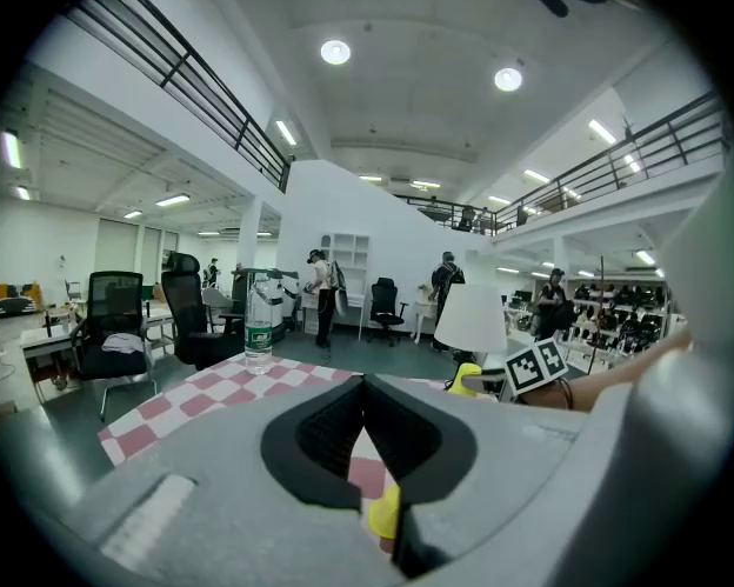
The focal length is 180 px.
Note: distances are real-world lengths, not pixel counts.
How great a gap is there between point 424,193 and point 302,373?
8.762 metres

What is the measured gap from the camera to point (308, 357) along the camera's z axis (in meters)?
2.233

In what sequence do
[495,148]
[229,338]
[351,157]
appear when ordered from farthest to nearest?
[351,157]
[495,148]
[229,338]

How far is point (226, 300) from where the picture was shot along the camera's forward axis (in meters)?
2.049

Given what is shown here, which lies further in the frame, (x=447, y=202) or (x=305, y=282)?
(x=447, y=202)

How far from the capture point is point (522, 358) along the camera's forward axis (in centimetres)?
23.0

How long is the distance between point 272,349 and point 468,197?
8.428 meters

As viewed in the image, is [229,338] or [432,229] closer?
[229,338]

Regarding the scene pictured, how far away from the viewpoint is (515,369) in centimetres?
23.4

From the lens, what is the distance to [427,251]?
11.422 ft

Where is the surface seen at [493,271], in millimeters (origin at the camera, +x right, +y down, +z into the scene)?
(4635, -790, 5753)

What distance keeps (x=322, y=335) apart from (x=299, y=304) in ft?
2.870

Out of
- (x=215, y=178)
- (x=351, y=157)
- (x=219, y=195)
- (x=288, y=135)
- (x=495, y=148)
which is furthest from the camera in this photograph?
(x=351, y=157)

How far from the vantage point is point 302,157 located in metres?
5.235

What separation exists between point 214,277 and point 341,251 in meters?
5.089

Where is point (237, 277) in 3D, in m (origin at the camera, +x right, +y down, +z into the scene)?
(-1.852, -0.225, 2.198)

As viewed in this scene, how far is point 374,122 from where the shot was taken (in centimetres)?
423.5

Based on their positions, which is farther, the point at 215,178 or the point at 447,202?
the point at 447,202

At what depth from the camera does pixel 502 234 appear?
4.110 m

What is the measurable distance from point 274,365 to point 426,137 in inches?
278.95

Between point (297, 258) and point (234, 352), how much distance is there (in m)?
2.647

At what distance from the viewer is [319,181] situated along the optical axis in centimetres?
335.2

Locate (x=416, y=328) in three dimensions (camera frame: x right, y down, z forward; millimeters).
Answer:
(1020, 725, 3553)
